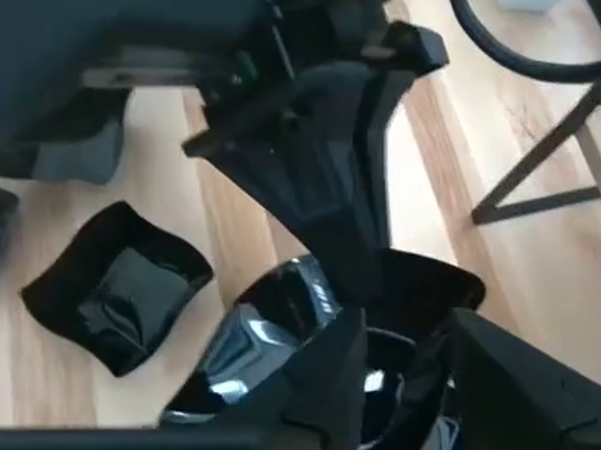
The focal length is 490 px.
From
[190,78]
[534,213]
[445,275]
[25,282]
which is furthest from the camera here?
[534,213]

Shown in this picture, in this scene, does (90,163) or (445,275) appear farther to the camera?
(90,163)

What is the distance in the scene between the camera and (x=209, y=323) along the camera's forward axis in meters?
0.343

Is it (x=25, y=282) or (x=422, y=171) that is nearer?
(x=25, y=282)

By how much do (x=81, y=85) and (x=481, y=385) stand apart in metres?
0.101

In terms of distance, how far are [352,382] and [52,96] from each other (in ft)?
0.276

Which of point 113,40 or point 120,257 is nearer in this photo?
point 113,40

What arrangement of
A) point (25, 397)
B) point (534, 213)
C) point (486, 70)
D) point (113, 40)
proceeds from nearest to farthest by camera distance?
1. point (113, 40)
2. point (25, 397)
3. point (534, 213)
4. point (486, 70)

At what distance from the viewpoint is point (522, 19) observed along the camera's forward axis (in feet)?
1.489

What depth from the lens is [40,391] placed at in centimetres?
32.5

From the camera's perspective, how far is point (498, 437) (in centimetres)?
7.3

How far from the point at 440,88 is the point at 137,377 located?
327mm

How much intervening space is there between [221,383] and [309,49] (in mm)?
109

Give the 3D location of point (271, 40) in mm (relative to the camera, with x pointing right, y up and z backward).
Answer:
(-7, 49, -133)

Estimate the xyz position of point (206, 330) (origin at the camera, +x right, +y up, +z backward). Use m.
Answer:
(-0.063, -0.072, -0.341)

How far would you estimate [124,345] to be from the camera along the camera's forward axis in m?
0.315

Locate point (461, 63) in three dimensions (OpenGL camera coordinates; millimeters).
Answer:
(145, 145, -432)

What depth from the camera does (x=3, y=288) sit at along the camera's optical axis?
0.349 meters

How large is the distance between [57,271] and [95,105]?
0.217 meters

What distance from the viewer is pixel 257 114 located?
5.65 inches

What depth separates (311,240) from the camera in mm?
168

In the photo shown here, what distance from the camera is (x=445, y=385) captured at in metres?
0.144
